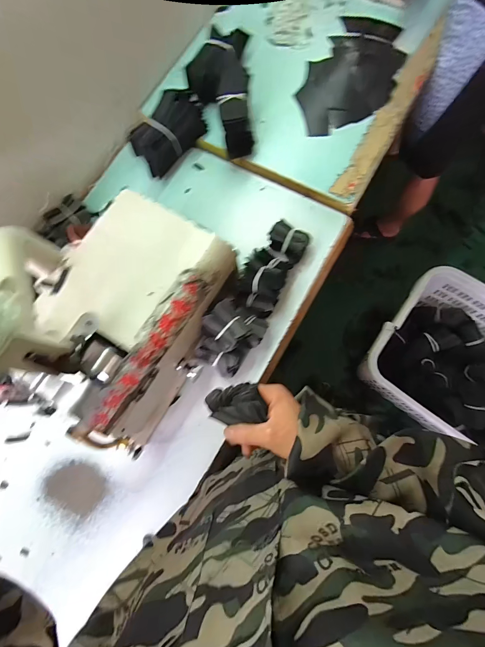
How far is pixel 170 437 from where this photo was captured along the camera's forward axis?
55.8 cm

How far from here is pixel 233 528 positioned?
0.30m

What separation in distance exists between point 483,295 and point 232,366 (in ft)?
3.21

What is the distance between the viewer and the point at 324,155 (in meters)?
0.65

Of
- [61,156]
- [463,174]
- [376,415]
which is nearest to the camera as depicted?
[61,156]

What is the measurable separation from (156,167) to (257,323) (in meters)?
0.40

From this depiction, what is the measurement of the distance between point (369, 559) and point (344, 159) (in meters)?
0.67

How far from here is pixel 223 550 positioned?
0.29 m

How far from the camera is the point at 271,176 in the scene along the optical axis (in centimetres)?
66.5

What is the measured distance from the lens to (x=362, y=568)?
22.3cm

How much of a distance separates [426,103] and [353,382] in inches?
36.77

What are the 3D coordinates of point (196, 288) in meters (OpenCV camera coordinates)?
(-0.070, -0.053, 0.476)

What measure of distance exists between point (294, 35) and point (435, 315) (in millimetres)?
998

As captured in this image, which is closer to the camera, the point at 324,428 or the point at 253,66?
the point at 324,428

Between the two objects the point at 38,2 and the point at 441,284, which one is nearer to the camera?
the point at 38,2

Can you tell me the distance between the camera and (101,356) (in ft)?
1.54

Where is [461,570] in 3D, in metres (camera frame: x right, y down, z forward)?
(0.154, 0.174, 0.220)

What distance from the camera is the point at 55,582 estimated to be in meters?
0.51

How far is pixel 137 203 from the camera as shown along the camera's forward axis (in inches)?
20.43

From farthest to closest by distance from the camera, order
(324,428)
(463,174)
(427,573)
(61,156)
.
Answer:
(463,174)
(61,156)
(324,428)
(427,573)

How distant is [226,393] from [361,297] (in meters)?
1.33

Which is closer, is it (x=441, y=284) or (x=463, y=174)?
(x=441, y=284)

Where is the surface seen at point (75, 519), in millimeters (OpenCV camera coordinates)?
(-288, 339, 538)
